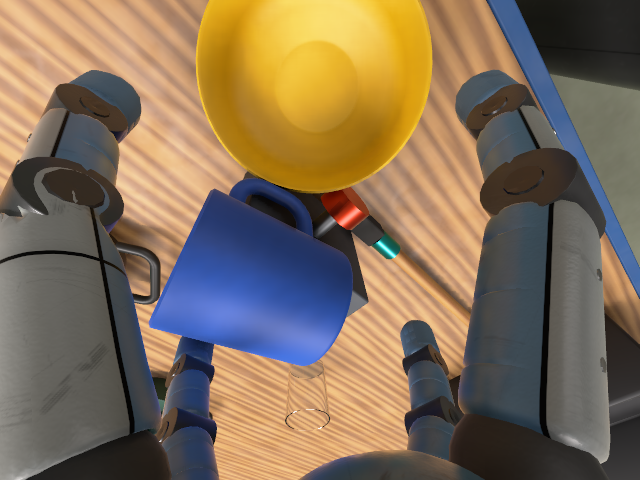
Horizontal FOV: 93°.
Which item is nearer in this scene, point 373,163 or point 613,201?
point 373,163

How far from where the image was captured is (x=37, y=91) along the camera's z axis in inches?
9.52

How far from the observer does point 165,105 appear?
0.253 metres

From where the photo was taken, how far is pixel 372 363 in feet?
1.570

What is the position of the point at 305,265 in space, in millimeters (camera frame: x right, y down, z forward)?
(-7, 13, 150)

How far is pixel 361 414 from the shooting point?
0.570 m

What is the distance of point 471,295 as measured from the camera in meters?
0.403

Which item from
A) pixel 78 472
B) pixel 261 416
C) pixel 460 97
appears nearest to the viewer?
pixel 78 472

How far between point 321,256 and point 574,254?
0.119m

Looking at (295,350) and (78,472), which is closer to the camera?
(78,472)

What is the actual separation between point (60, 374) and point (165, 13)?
26.4cm

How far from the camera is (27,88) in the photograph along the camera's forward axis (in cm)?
24.0

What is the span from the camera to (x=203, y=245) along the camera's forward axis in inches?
5.03

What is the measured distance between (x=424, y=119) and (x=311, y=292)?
20.4 cm

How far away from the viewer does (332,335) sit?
15.4 cm

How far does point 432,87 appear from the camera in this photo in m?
0.256

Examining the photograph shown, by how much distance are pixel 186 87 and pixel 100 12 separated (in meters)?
0.068

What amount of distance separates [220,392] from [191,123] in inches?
16.85

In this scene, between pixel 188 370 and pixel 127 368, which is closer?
pixel 127 368

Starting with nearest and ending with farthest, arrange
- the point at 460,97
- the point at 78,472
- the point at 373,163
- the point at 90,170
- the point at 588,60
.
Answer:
the point at 78,472 → the point at 90,170 → the point at 460,97 → the point at 373,163 → the point at 588,60

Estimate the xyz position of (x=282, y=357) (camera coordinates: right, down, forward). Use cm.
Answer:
(-1.9, 6.1, 15.9)

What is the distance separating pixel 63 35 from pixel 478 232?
410 mm

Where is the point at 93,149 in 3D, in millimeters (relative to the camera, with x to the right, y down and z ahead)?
(-51, -20, 68)
